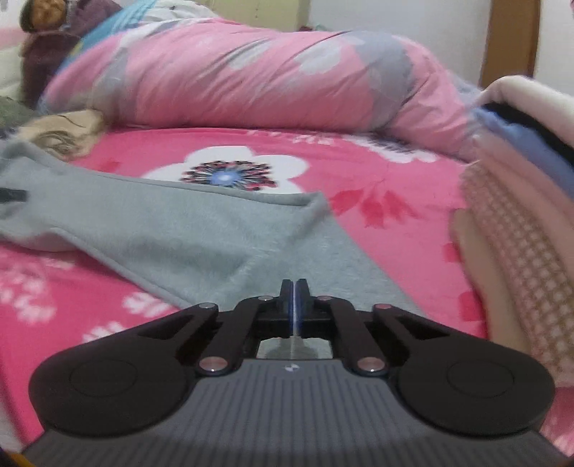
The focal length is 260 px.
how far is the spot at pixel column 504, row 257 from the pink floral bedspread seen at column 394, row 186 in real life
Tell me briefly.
Straight line: 22.4 centimeters.
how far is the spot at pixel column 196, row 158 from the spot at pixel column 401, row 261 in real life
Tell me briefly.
Straight line: 33.1 centimeters.
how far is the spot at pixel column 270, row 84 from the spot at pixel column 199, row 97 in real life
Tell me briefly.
Straight line: 14.5 centimeters.
